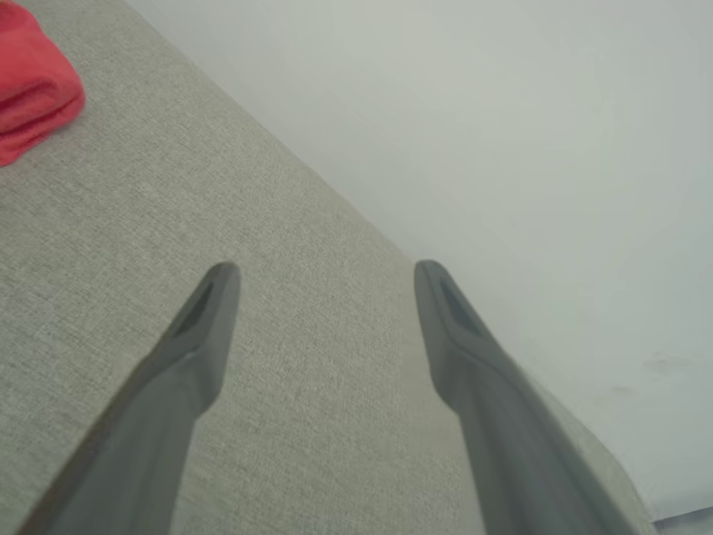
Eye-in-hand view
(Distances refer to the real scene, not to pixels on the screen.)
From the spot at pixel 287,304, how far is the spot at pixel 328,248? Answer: 8.8 centimeters
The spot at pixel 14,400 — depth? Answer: 15.9 centimeters
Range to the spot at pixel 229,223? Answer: 28.9 centimeters
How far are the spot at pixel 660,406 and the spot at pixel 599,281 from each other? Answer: 35.7 centimeters
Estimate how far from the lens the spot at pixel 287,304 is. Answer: 28.8 centimeters
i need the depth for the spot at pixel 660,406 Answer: 87.4 centimeters
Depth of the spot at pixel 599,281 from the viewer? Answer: 71.6 centimeters
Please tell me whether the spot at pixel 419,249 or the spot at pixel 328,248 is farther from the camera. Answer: the spot at pixel 419,249
